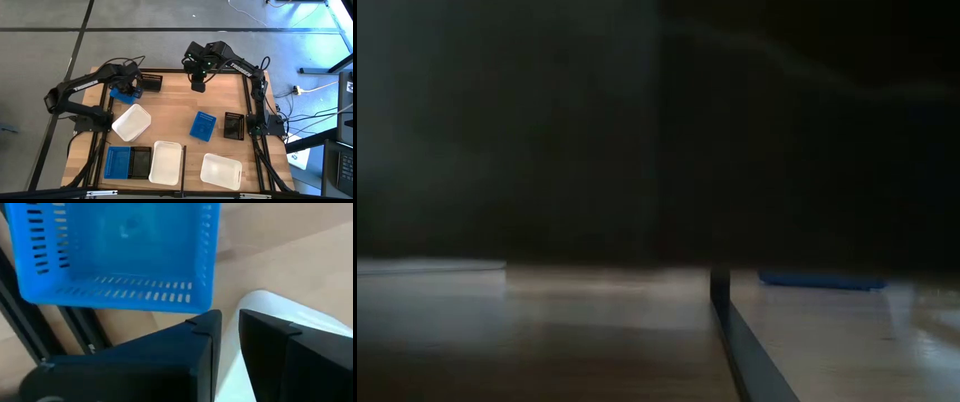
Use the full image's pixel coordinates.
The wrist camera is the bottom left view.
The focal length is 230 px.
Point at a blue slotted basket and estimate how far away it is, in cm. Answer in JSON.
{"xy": [116, 232], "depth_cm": 22.3}
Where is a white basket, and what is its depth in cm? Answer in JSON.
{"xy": [273, 305], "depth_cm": 23.7}
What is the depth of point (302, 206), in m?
0.223
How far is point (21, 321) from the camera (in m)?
0.229
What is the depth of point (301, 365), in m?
0.052
